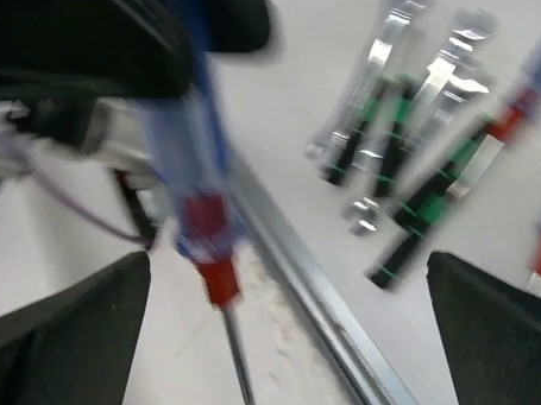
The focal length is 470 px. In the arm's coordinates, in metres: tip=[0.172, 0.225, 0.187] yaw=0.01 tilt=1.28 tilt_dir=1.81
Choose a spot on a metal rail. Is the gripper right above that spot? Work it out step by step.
Metal rail: at (335, 318)
Where the gripper would land: (478, 311)
Error right in the picture ≈ -0.109 m
Error up in the picture ≈ 0.003 m
Picture right, in the arm's axes = (cos(yaw), sin(yaw)) = (cos(0.01), sin(0.01)) = (1.000, 0.010)
Picture up, in the arm's axes = (-sin(yaw), cos(yaw)) = (-0.010, 1.000)
Move = error right · picture right + error up · picture up = -0.109 · (1.000, 0.010) + 0.003 · (-0.010, 1.000) = (-0.109, 0.002) m
New position = tip + move = (0.172, 0.225) + (-0.109, 0.002) = (0.063, 0.227) m
Length of the move = √((-0.109)² + 0.002²) = 0.109 m
Lined up (within 0.02 m)? 0.109 ≥ 0.02, so no
